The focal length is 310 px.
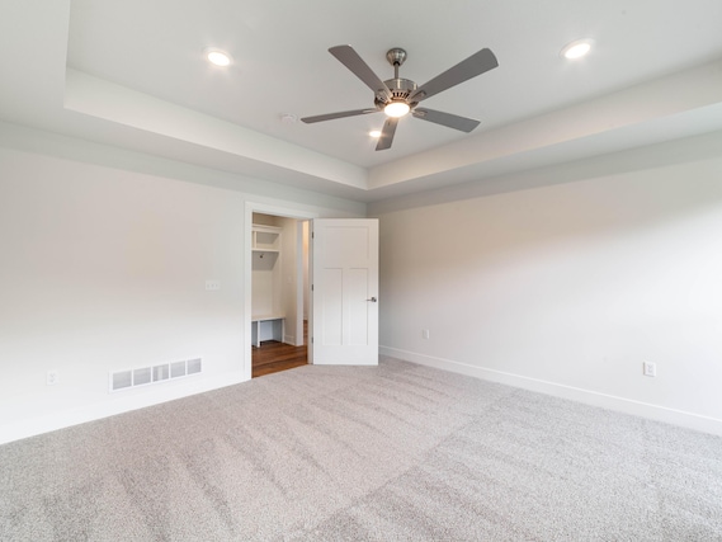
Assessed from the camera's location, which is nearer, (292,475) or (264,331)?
(292,475)

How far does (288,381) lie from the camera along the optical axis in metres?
3.82

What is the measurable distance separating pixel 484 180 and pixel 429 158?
0.80 m

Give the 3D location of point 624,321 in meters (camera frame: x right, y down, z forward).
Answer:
(2.60, 0.50, 2.98)

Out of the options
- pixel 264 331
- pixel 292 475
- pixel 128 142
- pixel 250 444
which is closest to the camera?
pixel 292 475

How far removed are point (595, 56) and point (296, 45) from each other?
202 cm

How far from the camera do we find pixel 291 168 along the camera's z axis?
361 cm

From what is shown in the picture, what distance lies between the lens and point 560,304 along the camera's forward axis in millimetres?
3381

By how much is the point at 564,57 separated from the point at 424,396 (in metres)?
3.18

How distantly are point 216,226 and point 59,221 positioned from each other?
1.31 metres

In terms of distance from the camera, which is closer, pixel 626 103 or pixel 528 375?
pixel 626 103

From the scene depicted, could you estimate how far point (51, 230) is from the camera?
271 centimetres

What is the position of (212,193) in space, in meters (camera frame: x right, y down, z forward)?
(-1.71, -0.90, 3.64)

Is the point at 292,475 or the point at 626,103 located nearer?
the point at 292,475

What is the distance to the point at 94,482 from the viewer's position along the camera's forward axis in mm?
2010

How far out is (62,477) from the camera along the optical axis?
2.07m

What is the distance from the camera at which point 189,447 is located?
240cm

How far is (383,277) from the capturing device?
17.0ft

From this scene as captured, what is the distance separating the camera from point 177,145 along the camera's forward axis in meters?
2.94

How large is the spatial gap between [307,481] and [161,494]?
0.87m

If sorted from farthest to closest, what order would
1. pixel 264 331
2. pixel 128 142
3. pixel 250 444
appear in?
pixel 264 331
pixel 128 142
pixel 250 444

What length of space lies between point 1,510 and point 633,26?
460 centimetres

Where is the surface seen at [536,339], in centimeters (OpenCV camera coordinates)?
(203, 79, 353)
